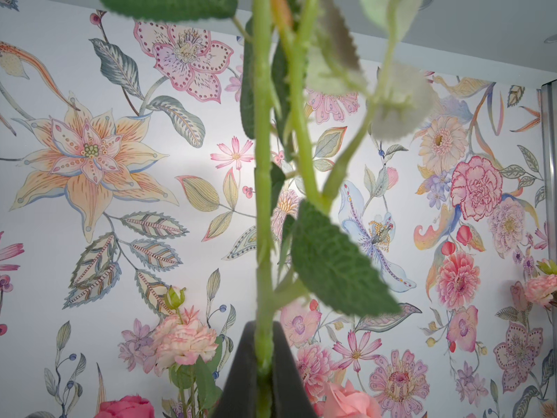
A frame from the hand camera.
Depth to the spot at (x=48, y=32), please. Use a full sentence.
The spot at (x=48, y=32) has a depth from the camera of 34.0 centimetres.
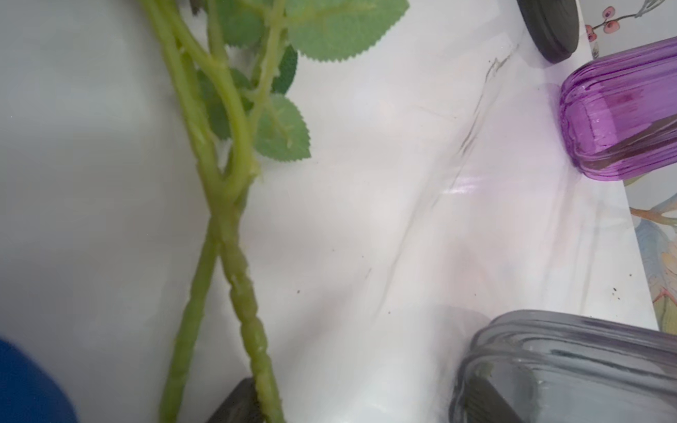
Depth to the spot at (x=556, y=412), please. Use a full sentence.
The spot at (x=556, y=412) has a depth from the camera of 11.8 centimetres.
